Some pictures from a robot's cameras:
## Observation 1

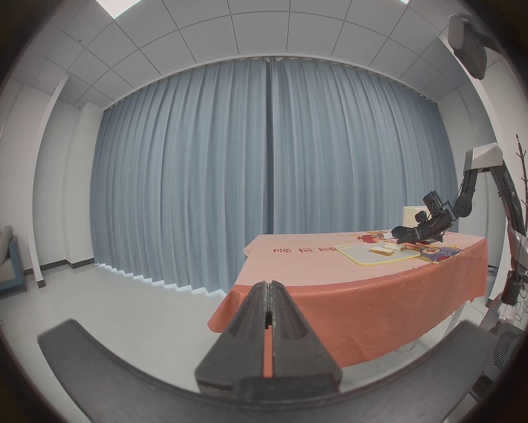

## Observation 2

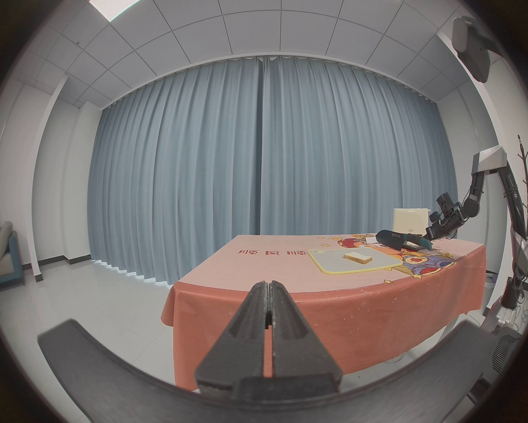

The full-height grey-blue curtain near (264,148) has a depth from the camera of 126cm.
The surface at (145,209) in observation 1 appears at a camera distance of 138cm.
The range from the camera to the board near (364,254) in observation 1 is 39cm.
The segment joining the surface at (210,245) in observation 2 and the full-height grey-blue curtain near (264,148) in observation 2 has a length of 106cm.
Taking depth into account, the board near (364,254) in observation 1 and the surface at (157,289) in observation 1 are 194cm apart.
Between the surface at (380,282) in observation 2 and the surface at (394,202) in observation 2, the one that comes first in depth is the surface at (380,282) in observation 2.
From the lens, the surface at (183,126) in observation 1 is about 137cm away.
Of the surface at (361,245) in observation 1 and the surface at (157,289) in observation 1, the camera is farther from the surface at (157,289) in observation 1.
